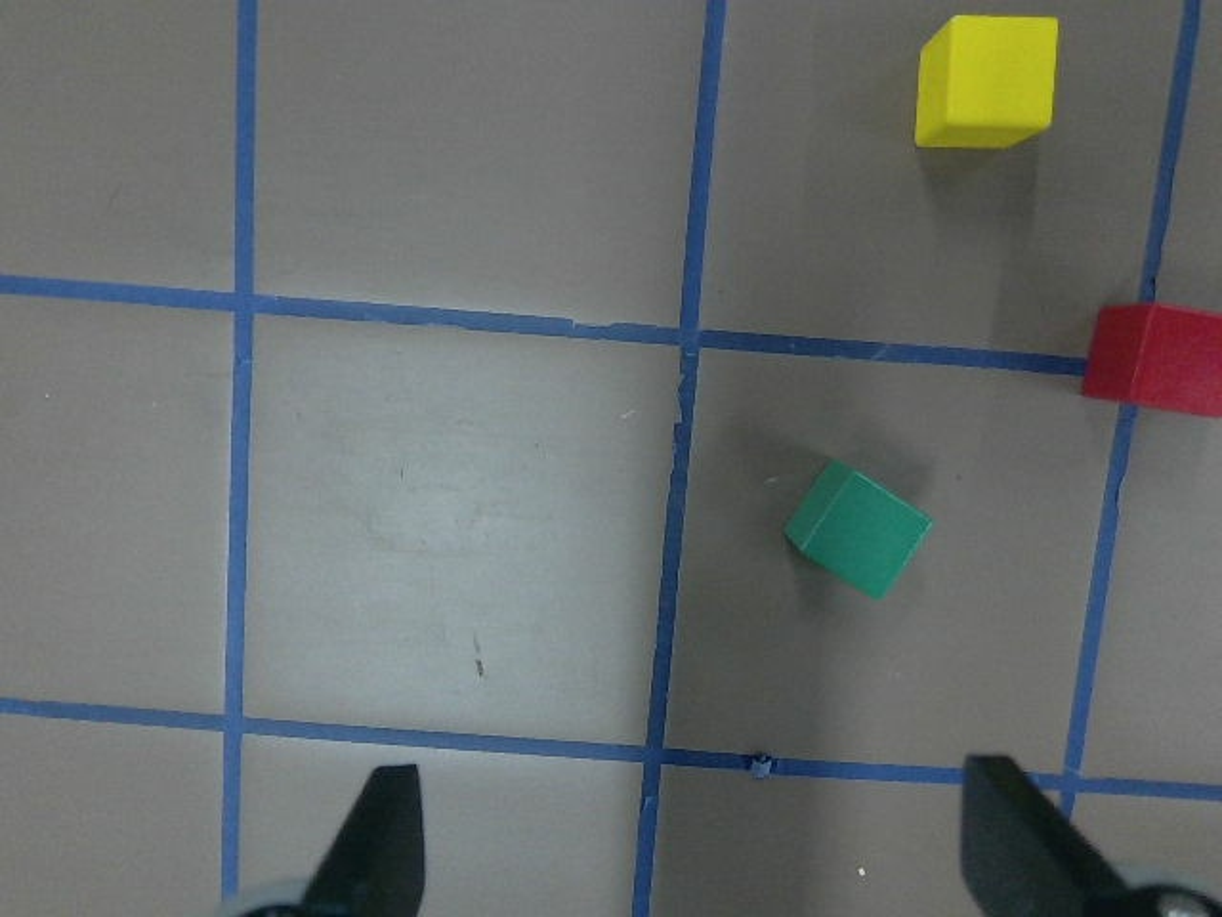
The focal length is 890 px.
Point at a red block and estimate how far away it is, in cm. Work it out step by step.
Position in the image: (1156, 352)
Edge pixels: (1151, 405), (1166, 305)
Size in pixels = √((1166 - 1151)² + (405 - 305)²) = 101 px
Real size ≈ 4.9 cm
Depth = focal length × real size / size in pixels = 890 × 4.9 / 101 = 43.2 cm
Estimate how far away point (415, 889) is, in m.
0.140
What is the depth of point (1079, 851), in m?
0.113
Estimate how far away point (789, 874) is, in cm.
51.9
